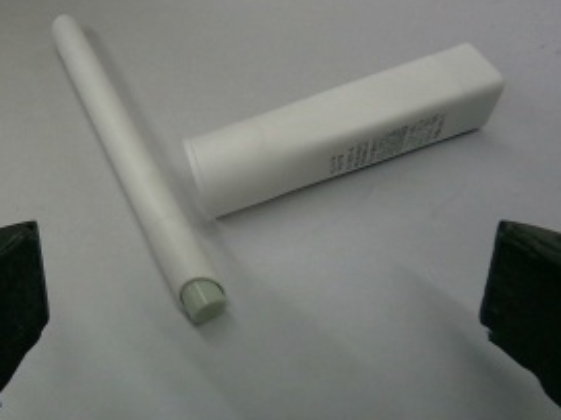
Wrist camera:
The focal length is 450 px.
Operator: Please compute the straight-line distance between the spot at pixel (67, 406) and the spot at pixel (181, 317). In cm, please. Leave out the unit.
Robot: 3.7
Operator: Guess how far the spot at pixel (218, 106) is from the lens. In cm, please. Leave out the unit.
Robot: 15.9
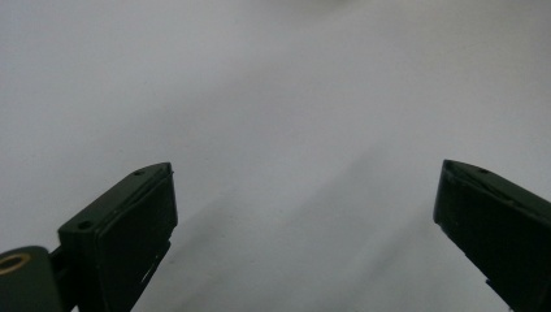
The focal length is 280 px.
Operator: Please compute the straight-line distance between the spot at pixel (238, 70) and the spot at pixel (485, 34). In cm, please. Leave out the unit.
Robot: 16.2
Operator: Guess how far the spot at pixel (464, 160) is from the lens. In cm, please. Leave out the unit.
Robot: 13.7
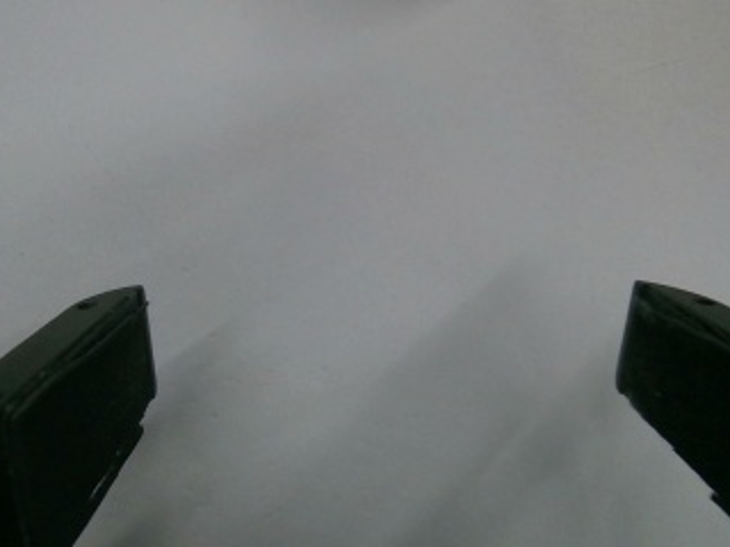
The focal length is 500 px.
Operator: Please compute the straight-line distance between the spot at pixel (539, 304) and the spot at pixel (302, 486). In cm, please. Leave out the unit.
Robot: 7.2
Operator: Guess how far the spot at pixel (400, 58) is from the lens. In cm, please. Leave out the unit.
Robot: 16.2
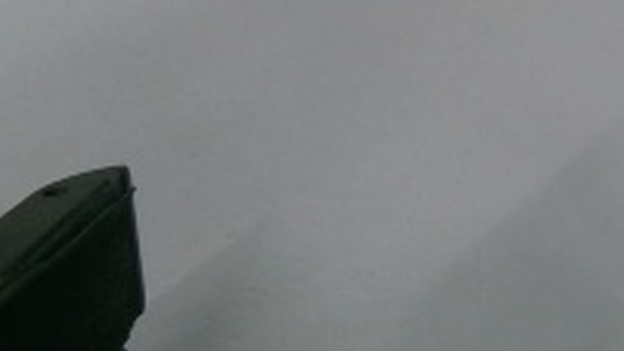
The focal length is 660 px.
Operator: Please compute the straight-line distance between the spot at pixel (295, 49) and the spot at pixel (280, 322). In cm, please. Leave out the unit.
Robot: 5.8
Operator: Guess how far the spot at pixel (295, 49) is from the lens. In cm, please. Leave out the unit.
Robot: 14.1
